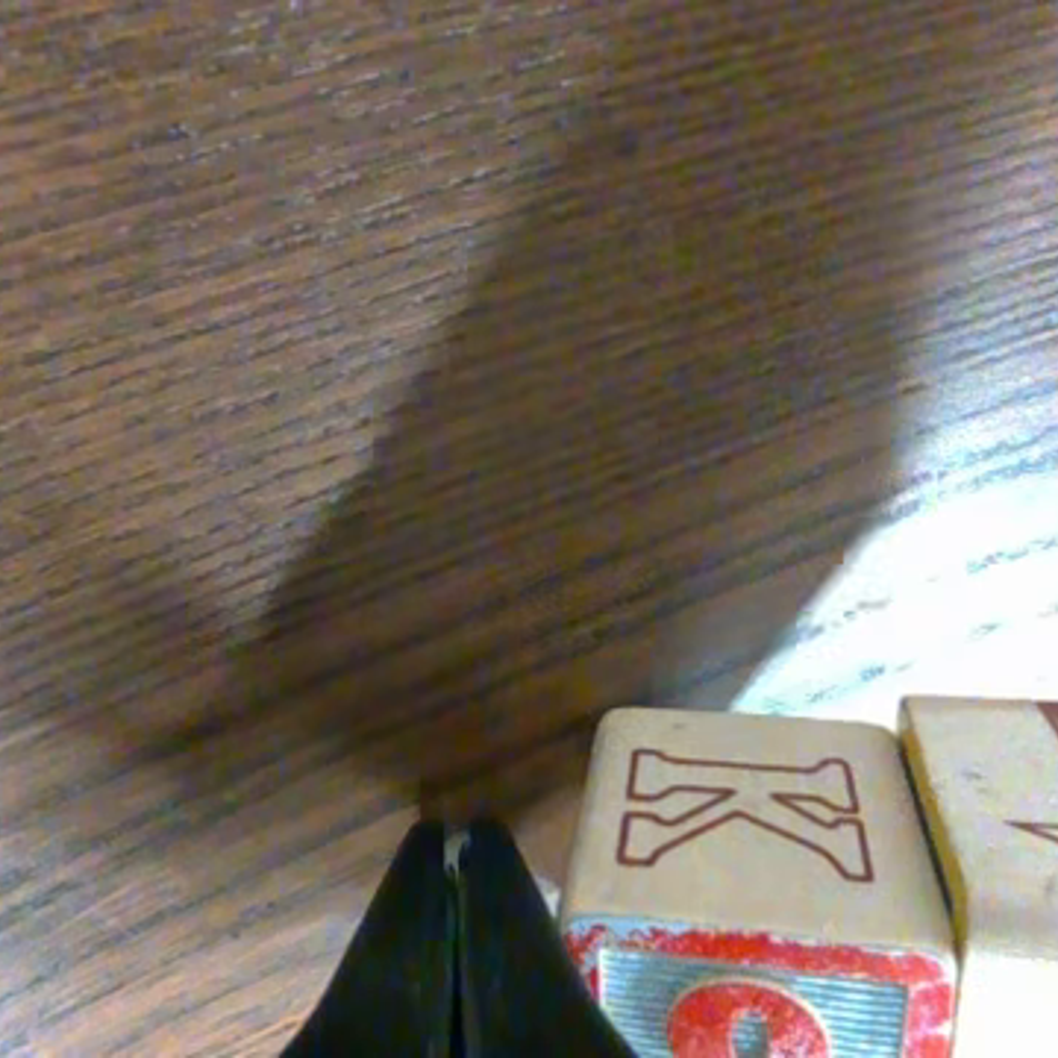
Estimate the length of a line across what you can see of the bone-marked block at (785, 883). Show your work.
Actual size ≈ 2.9 cm
Endpoints: (568, 883), (936, 883)
Size in pixels = 936 - 568 = 368 px
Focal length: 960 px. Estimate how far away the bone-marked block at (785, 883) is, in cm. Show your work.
Depth = focal length * actual size / size in pixels = 960 * 2.9 / 368 = 7.6 cm
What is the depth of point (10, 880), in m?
0.083
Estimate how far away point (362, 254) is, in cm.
7.8
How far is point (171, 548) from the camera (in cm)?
8.0
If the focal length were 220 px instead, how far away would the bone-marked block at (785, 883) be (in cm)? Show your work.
Depth = focal length * actual size / size in pixels = 220 * 2.9 / 368 = 1.7 cm
